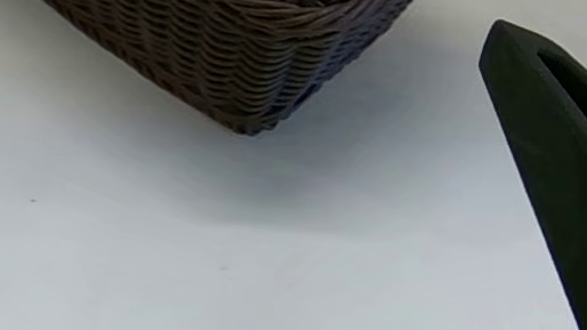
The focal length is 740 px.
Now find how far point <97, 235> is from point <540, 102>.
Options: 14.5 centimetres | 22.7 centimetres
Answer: 22.7 centimetres
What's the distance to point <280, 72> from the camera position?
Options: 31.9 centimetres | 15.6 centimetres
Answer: 31.9 centimetres
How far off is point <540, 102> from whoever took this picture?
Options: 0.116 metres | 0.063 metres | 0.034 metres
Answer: 0.116 metres
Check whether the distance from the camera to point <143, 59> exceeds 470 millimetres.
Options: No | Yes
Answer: No
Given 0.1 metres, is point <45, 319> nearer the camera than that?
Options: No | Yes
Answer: No
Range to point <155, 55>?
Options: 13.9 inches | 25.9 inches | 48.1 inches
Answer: 13.9 inches
